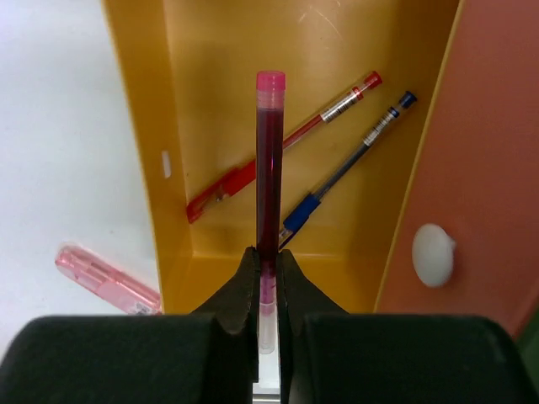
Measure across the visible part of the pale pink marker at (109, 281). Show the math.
True size: about 2.6 cm
Opposite edges: (100, 297), (117, 269)
Apparent size = sqrt((117 - 100)^2 + (297 - 269)^2) = 33 px
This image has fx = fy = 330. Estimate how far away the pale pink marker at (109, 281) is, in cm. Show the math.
Distance from the camera = focal length * true size / apparent size = 330 * 2.6 / 33 = 26.0 cm
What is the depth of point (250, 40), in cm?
17.9
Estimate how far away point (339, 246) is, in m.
0.248
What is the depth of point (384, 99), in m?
0.195
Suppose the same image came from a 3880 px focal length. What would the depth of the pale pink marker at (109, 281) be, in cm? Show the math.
Distance from the camera = focal length * true size / apparent size = 3880 * 2.6 / 33 = 305.7 cm
